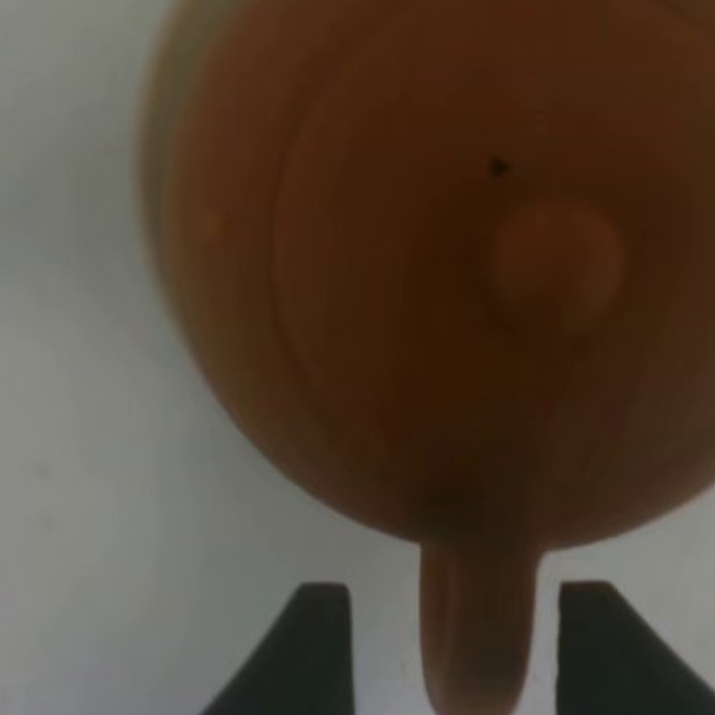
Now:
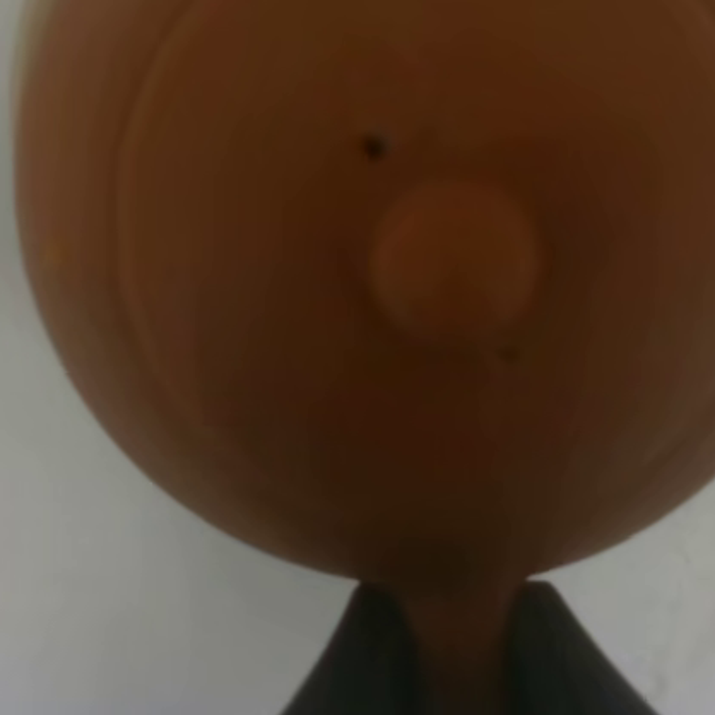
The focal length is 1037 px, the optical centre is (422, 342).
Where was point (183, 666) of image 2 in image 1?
[228, 646]
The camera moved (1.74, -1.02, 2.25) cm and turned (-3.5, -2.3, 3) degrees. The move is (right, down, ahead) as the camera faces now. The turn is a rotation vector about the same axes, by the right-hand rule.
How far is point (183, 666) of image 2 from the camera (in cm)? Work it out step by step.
Same point in image 1: (228, 646)
Lens distortion: small
Without the rotation = (228, 646) rotated by (3.5, 2.3, -3) degrees = (288, 585)
Shift in x = 288 − 183 = 105 px
Pixels from centre = 288 − 422 = -134 px
Depth = (focal length × move right − pixels from centre × move ahead) ÷ shift = (1037 × 1.74 − (-134) × 2.25) ÷ 105 = (1804.38 − (-301.5)) ÷ 105 = 2105.88 ÷ 105 = 20.1 cm
